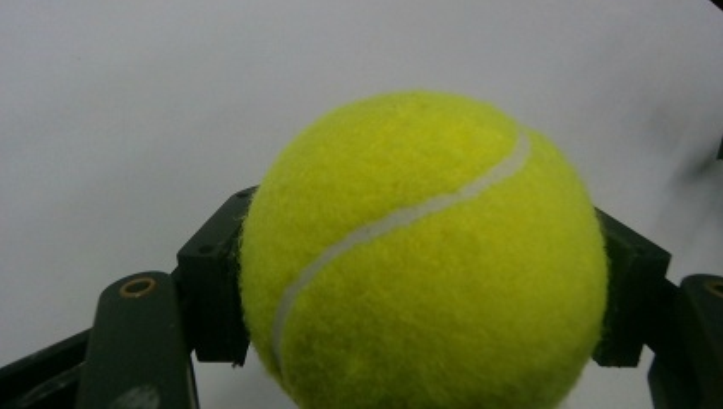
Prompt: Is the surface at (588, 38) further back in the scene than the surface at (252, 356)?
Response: yes

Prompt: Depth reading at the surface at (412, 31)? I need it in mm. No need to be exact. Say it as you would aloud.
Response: two hundred forty-eight millimetres

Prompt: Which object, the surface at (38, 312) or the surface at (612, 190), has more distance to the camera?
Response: the surface at (612, 190)

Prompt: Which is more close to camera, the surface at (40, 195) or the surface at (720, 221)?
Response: the surface at (40, 195)

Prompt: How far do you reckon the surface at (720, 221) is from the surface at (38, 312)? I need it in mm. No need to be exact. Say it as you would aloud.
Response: three hundred ninety-seven millimetres

